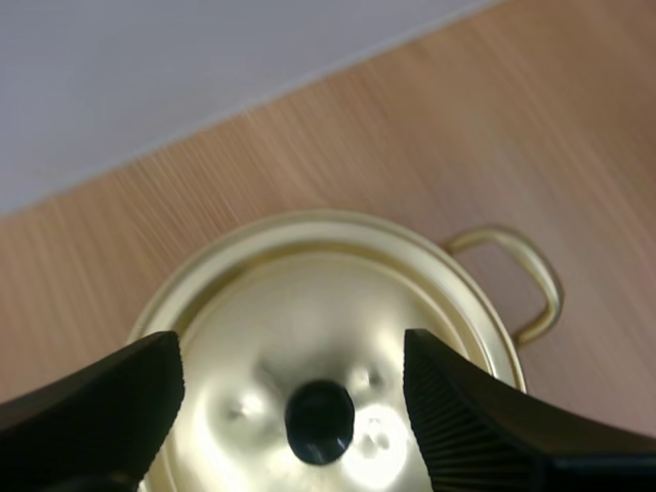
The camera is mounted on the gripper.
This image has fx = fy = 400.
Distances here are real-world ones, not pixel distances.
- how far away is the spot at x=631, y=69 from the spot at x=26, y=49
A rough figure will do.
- around 366mm
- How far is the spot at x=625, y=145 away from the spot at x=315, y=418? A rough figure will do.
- around 278mm
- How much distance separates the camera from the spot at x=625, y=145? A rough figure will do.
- around 274mm
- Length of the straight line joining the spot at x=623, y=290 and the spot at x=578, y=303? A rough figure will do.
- around 32mm
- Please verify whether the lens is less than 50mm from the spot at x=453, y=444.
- nope
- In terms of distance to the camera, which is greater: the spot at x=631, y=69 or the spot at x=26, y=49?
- the spot at x=631, y=69
